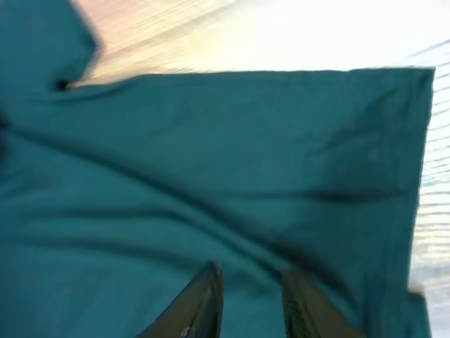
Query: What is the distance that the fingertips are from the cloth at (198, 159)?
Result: 23.7 centimeters
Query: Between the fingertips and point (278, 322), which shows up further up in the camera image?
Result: the fingertips
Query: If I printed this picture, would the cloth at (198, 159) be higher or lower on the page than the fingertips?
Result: higher
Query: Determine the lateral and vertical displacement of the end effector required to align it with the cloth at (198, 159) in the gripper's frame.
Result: left 5.7 centimeters and down 5.4 centimeters
